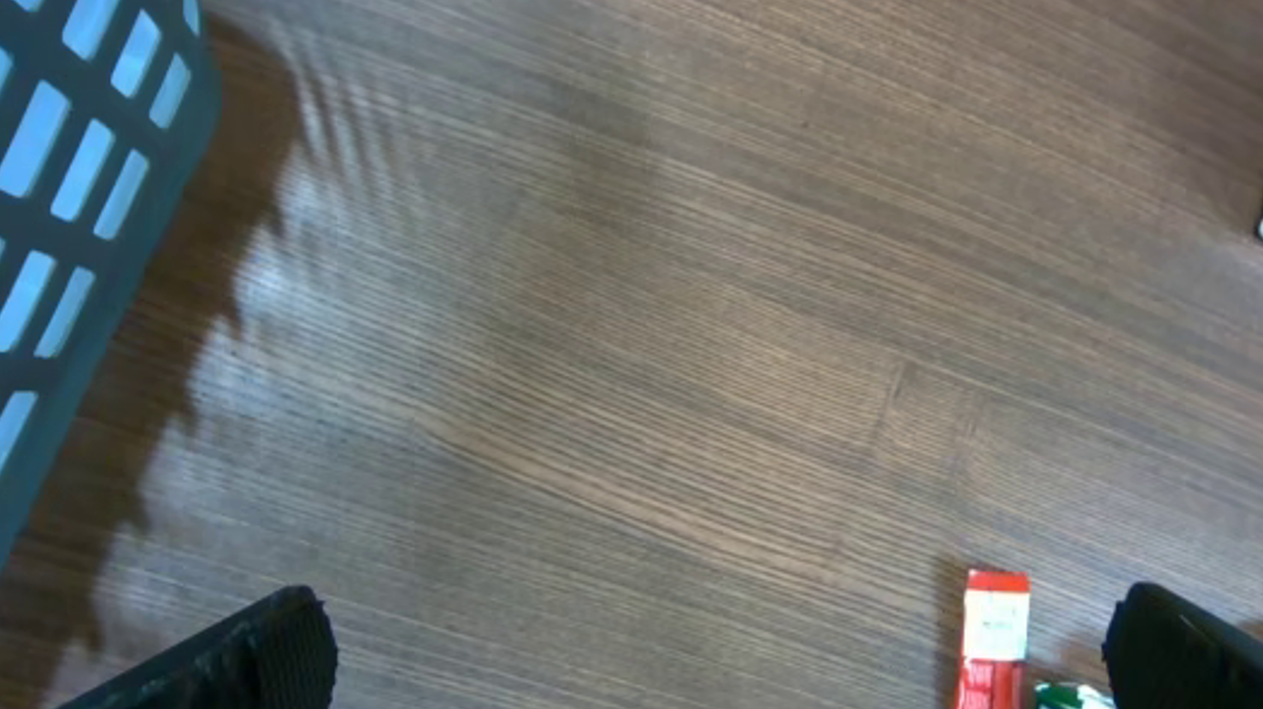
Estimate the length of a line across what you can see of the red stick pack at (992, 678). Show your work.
Real size ≈ 2.4 cm
Endpoints: (960, 676), (1020, 680)
Apparent size = sqrt((1020 - 960)^2 + (680 - 676)^2) = 60 px
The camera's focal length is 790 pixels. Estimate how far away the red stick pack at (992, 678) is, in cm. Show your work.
Depth = focal length * real size / apparent size = 790 * 2.4 / 60 = 31.6 cm
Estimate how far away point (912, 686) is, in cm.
30.1
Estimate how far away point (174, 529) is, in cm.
26.4
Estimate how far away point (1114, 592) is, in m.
0.321
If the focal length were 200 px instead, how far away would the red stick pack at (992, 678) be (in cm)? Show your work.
Depth = focal length * real size / apparent size = 200 * 2.4 / 60 = 8.0 cm
